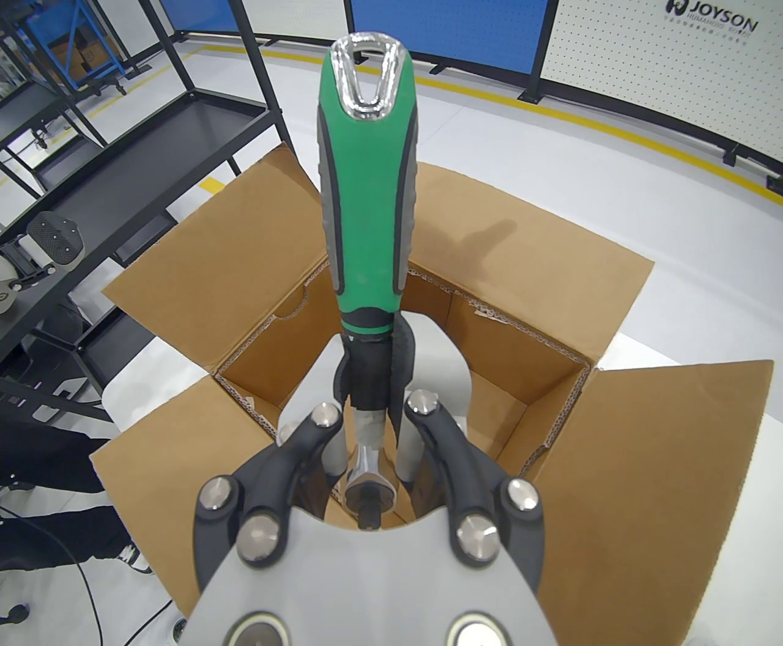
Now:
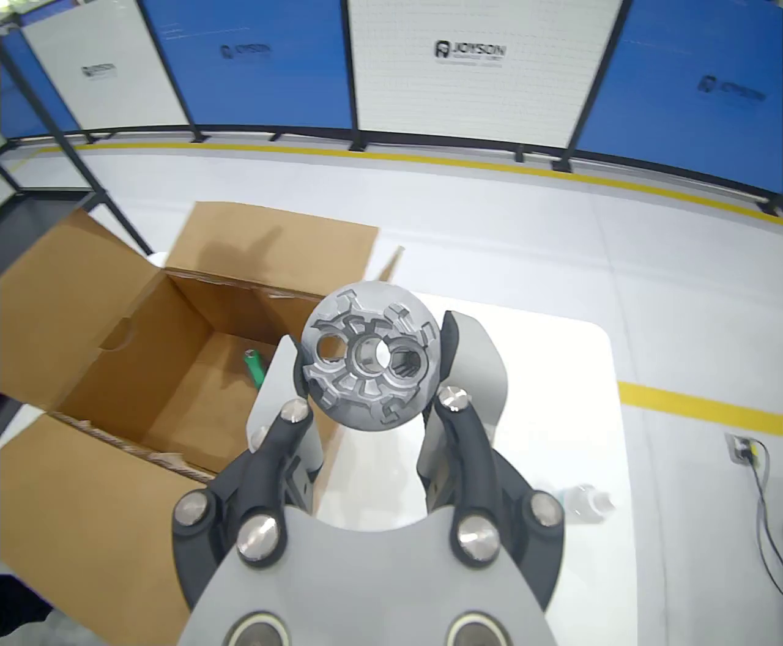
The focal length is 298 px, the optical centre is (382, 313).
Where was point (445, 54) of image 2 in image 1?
[679, 11]
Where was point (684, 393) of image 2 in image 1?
out of view
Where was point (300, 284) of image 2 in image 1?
[524, 311]
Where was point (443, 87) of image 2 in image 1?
[664, 48]
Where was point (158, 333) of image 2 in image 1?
[326, 301]
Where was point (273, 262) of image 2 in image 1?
[492, 268]
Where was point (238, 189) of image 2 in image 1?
hidden
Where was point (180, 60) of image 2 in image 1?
out of view
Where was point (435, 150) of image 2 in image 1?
[625, 121]
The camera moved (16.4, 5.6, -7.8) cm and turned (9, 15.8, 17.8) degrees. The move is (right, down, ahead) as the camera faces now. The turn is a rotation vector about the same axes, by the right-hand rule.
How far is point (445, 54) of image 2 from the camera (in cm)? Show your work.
Same point in image 1: (679, 11)
Lens distortion: too large to triangulate
Estimated depth ≈ 172.4 cm
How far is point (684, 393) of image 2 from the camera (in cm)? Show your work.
Same point in image 1: out of view, so can't triangulate
Estimated depth ≈ 105.5 cm
